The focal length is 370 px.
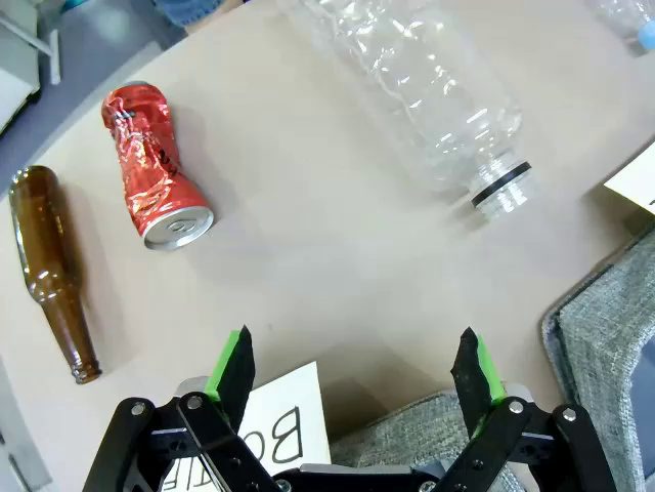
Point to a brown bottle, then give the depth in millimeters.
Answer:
(51, 271), 225 millimeters

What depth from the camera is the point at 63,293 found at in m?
0.228

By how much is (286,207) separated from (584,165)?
0.783ft

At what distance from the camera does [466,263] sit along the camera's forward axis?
23.3 cm

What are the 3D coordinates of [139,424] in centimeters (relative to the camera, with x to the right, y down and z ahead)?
(-5.0, 4.7, 8.7)

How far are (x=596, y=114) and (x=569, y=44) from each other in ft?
0.259

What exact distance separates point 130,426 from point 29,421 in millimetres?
266

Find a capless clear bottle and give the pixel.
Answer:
[430,92]

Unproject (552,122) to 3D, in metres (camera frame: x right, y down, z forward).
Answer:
(0.188, -0.106, 0.246)

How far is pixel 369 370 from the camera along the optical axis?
8.87 inches

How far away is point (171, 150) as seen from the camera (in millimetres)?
235

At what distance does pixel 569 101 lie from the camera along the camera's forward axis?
24.8cm

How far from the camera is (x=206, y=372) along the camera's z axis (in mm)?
230

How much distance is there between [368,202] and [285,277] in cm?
7.4

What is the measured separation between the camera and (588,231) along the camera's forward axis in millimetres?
230

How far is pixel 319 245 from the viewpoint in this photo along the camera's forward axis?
239mm
